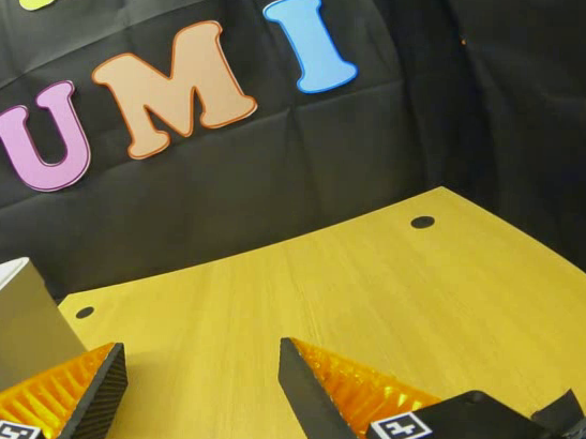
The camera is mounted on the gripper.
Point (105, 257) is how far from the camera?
93.4 cm
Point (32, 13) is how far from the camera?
63.7 cm
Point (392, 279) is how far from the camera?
64.3 cm
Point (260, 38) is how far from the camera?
77.4 cm
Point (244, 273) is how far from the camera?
84.9 cm
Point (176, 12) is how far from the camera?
71.9 cm
